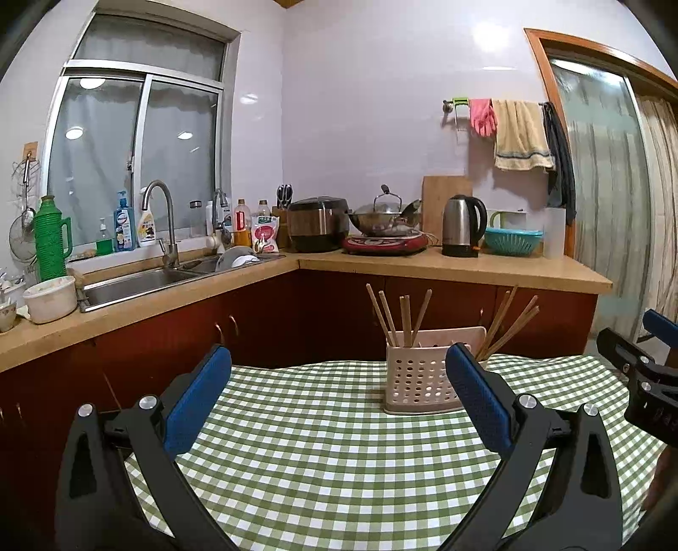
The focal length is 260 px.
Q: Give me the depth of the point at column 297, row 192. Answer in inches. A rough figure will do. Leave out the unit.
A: 67
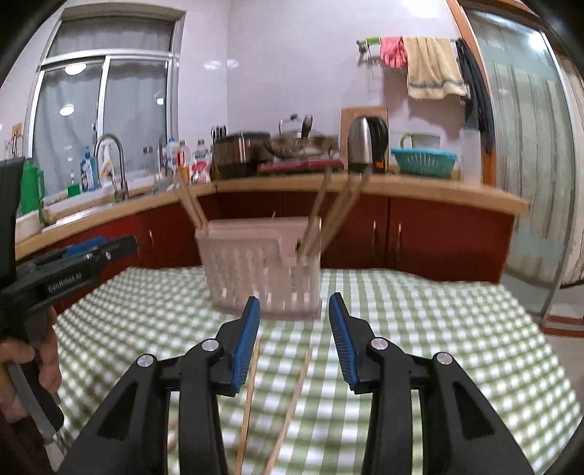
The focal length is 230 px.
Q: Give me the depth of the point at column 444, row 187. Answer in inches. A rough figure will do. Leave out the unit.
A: 18
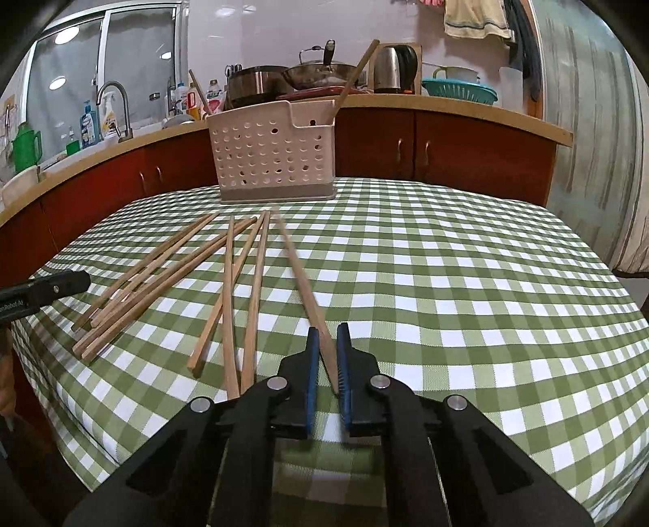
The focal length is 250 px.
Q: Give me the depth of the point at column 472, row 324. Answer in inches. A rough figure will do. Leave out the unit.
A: 5
